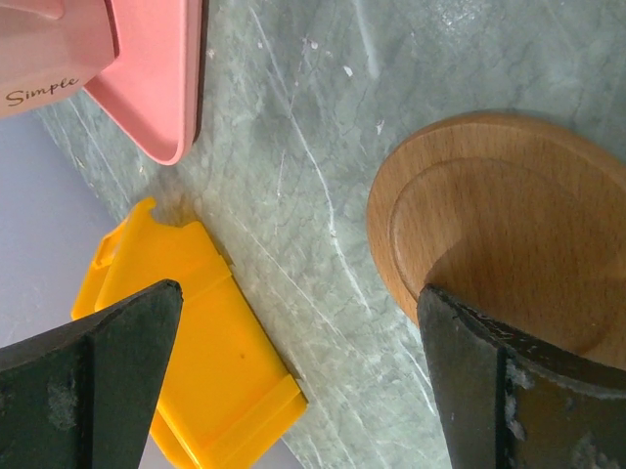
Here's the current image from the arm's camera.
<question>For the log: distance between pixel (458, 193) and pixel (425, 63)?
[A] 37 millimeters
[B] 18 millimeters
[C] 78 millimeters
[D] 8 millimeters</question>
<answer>[A] 37 millimeters</answer>
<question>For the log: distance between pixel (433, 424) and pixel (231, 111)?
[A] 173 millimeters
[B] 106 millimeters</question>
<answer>[A] 173 millimeters</answer>
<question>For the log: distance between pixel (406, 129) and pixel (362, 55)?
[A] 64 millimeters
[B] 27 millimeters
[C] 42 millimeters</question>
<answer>[B] 27 millimeters</answer>
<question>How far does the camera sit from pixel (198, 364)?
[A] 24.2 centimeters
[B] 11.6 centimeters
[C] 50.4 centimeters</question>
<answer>[A] 24.2 centimeters</answer>
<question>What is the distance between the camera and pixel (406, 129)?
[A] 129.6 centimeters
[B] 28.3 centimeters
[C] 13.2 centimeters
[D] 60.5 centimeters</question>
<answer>[C] 13.2 centimeters</answer>
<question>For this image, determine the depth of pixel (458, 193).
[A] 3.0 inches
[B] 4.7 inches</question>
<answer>[B] 4.7 inches</answer>
